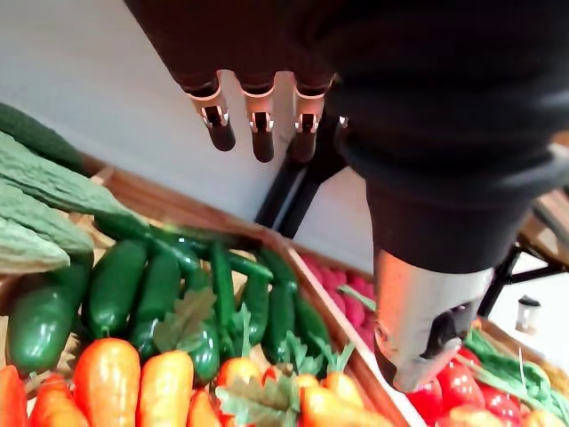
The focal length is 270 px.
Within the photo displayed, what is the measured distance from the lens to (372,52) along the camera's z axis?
53mm

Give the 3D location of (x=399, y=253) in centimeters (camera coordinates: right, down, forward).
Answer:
(3.1, 0.9, 7.8)

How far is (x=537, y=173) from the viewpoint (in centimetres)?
5.5

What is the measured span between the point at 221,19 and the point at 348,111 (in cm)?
3.9

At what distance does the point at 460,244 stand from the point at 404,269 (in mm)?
18

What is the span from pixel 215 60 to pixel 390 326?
0.11 meters

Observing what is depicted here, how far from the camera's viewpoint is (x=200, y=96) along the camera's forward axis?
126mm

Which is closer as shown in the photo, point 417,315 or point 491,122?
point 491,122

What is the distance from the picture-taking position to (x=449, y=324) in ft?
0.29

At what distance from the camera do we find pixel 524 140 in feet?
0.17

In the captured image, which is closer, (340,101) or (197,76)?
(340,101)

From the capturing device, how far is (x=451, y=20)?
43 millimetres

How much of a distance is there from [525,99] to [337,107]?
3.5 centimetres

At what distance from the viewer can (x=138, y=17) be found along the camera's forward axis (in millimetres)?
71

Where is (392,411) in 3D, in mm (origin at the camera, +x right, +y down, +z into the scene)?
(105, 199, 283)

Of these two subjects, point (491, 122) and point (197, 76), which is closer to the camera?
point (491, 122)

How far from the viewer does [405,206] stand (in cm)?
6.7

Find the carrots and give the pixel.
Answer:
[134, 383]
